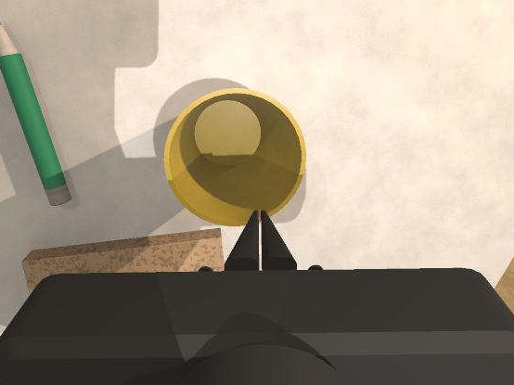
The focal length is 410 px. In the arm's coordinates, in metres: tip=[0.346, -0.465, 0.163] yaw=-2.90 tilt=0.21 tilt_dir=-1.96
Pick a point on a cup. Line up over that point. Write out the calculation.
Cup: pixel (235, 156)
Spot straight below the gripper: (232, 142)
Offset right in the picture: about 0.001 m
Offset up in the picture: about -0.012 m
Picture right, in the arm's axes = (cos(yaw), sin(yaw)) = (cos(-2.90), sin(-2.90)) = (-0.971, -0.239)
Picture up, in the arm's axes = (-sin(yaw), cos(yaw)) = (0.239, -0.971)
Move = offset right * picture right + offset up * picture up = 0.001 * (-0.971, -0.239) + (-0.012) * (0.239, -0.971) = (-0.004, 0.011) m
Goal = tip + move = (0.346, -0.465) + (-0.004, 0.011) = (0.342, -0.454) m
Length of the move = sqrt((-0.004)^2 + 0.011^2) = 0.012 m
Lined up already (within 0.02 m)? 0.012 < 0.02, so yes
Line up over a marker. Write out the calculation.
Marker: pixel (31, 117)
Spot straight below the gripper: (232, 142)
Offset right in the picture: about -0.154 m
Offset up in the picture: about 0.029 m
Picture right, in the arm's axes = (cos(yaw), sin(yaw)) = (cos(-2.90), sin(-2.90)) = (-0.971, -0.239)
Picture up, in the arm's axes = (-sin(yaw), cos(yaw)) = (0.239, -0.971)
Move = offset right * picture right + offset up * picture up = -0.154 * (-0.971, -0.239) + 0.029 * (0.239, -0.971) = (0.156, 0.009) m
Goal = tip + move = (0.346, -0.465) + (0.156, 0.009) = (0.502, -0.456) m
Length of the move = sqrt(0.156^2 + 0.009^2) = 0.156 m
Lined up already (within 0.02 m)? 0.156 >= 0.02, so no
